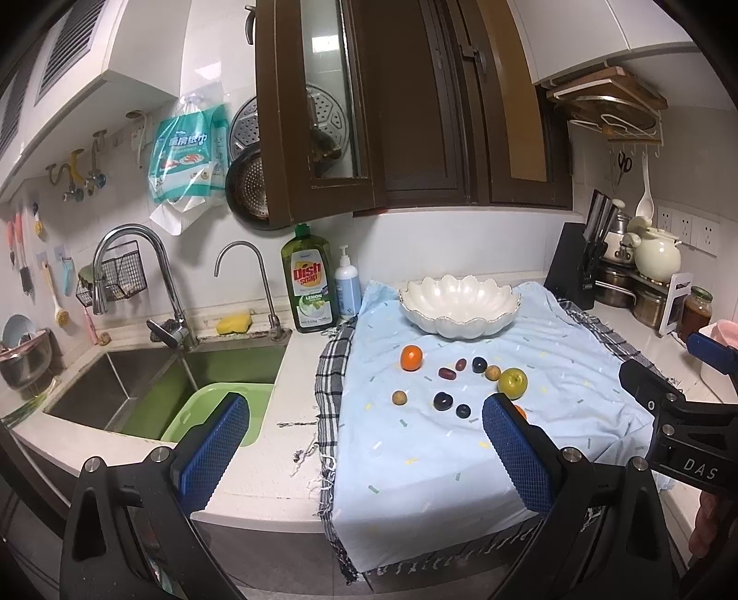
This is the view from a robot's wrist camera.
Straight-line distance, the surface at (437,138) to the surface at (155,246): 0.870m.
The surface at (304,74) and the surface at (501,433) sit about 0.587m from each other.
The surface at (155,246) lies at roughly 0.562m from the camera.
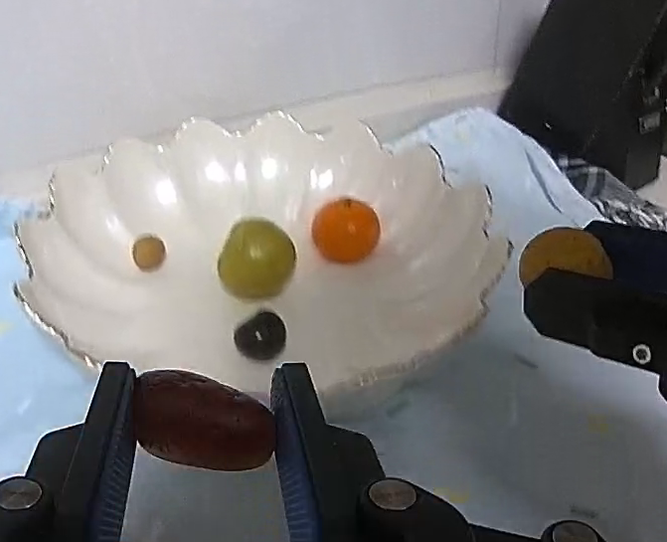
Straight-line distance, the surface at (53,151) to the surface at (172,508): 0.281m.
The surface at (434,179) and the surface at (284,26) sit about 0.178m from each other.
The surface at (53,151) lies at roughly 0.409m from the camera.
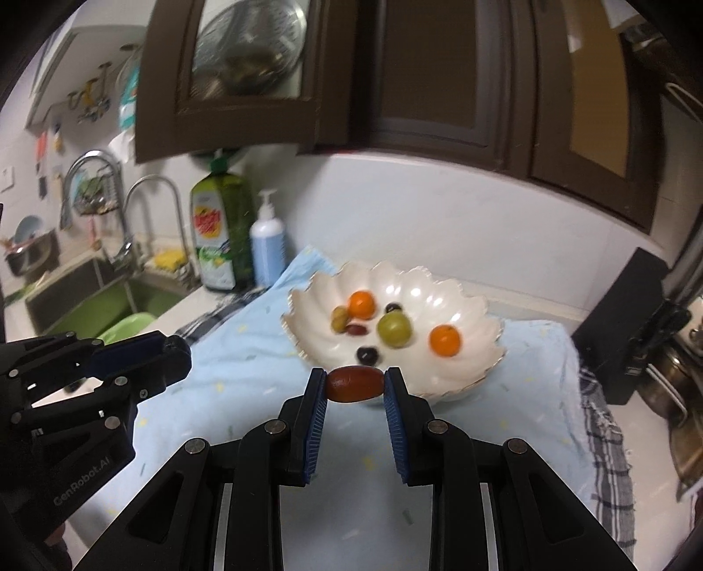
Straight-line distance, the surface at (157,327) to the surface at (304,118): 0.420m.
The surface at (423,199) and the surface at (464,370) sit about 0.269m from each other.
The surface at (464,370) lies at roughly 0.315m from the camera.
